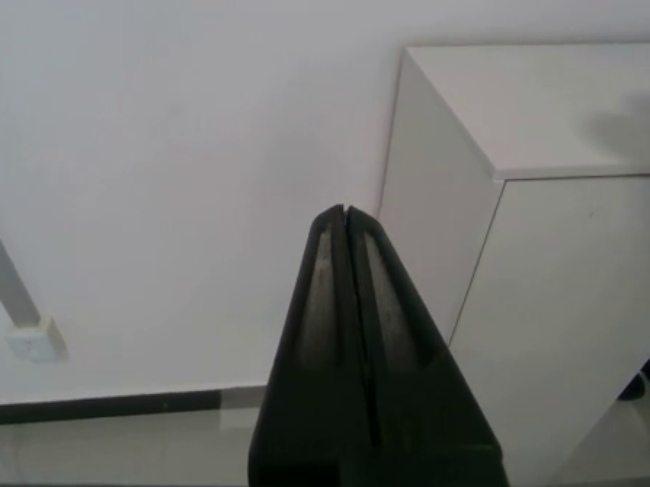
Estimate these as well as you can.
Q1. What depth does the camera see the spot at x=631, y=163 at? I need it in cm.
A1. Roughly 33.6 cm.

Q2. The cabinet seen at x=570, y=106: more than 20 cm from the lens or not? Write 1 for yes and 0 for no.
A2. 1

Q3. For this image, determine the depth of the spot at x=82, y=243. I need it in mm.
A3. Estimated at 647 mm.

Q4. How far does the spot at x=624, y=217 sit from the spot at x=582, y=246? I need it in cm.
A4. Straight line: 3.5 cm.

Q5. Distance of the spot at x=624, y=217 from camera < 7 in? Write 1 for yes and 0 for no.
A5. 0

